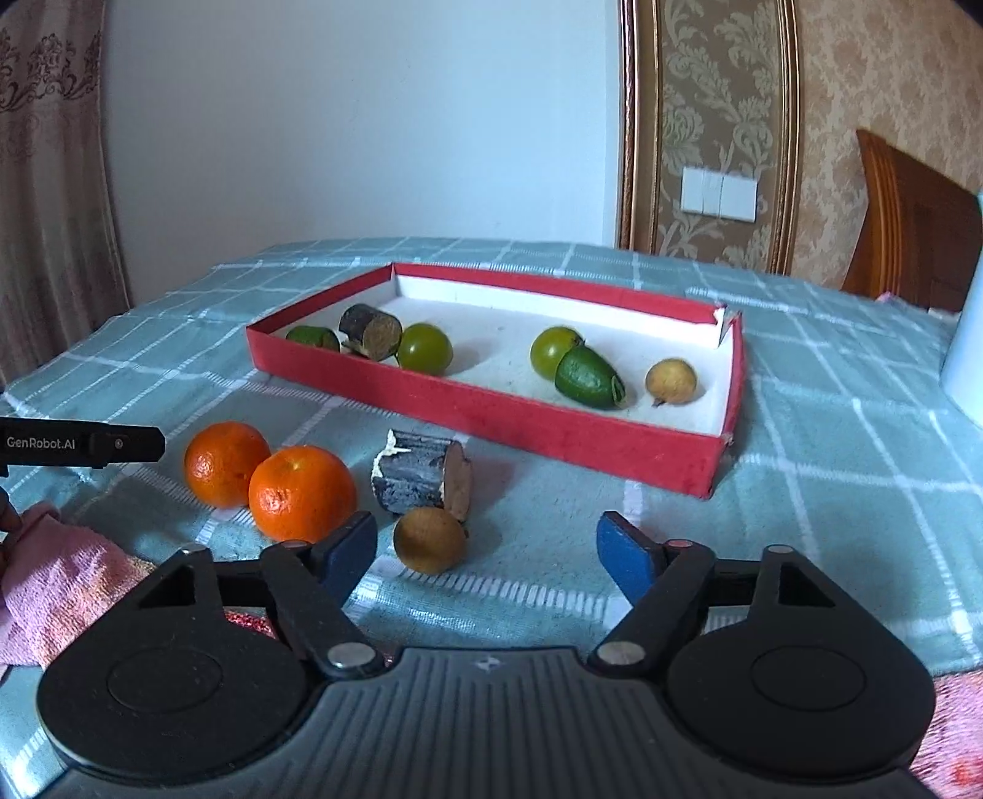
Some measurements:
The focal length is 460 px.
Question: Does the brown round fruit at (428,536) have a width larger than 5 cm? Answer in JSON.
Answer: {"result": false}

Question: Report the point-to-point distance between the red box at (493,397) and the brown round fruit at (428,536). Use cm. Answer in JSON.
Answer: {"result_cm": 7.8}

